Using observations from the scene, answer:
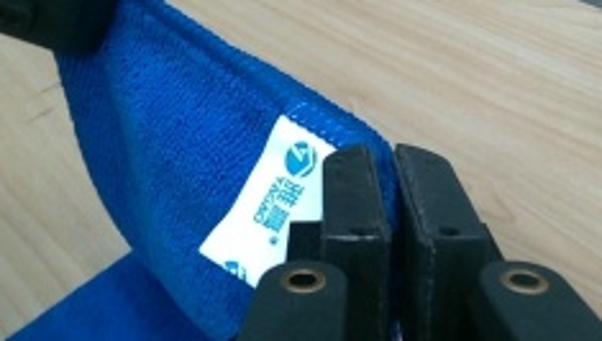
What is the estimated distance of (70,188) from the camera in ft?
0.974

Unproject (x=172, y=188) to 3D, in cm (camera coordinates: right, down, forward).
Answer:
(-3.2, 0.4, 14.2)

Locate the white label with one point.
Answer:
(267, 201)

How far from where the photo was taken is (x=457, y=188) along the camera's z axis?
0.087 meters

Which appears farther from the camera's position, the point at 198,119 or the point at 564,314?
the point at 198,119

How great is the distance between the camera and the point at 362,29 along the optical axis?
1.195 ft

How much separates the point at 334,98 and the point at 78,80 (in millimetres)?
178

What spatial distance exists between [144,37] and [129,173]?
0.037 meters

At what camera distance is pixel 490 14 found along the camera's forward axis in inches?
14.24

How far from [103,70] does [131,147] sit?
2.5 cm

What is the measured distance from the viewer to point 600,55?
323mm

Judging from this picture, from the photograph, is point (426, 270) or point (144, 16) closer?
point (426, 270)

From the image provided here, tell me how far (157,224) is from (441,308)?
0.088 m

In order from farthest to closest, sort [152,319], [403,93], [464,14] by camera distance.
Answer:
[464,14] → [403,93] → [152,319]

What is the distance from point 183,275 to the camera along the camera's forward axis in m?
0.130

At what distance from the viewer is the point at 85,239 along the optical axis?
273 millimetres

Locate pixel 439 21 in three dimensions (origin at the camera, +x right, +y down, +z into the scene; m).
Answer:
(0.092, -0.099, 0.362)

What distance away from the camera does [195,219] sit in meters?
0.124
